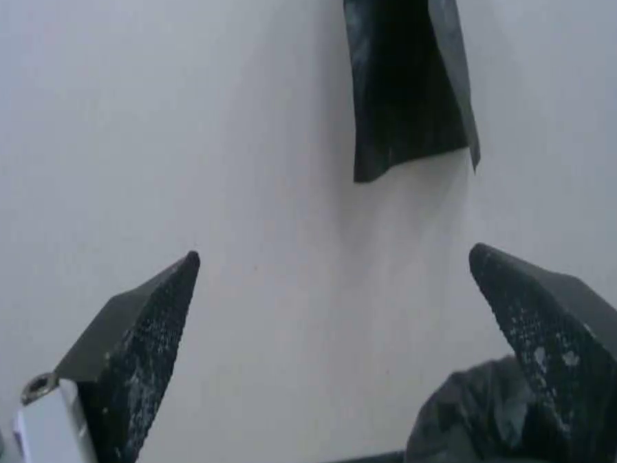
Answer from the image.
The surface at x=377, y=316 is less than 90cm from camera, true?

Yep.

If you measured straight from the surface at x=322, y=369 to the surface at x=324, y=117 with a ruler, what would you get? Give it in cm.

The Euclidean distance from the surface at x=322, y=369 to the surface at x=324, y=117 measures 25.2cm.

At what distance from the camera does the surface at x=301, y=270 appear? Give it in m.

In camera coordinates, the surface at x=301, y=270 has a depth of 0.423m.

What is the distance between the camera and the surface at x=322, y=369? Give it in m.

The surface at x=322, y=369 lies at roughly 0.461m from the camera.

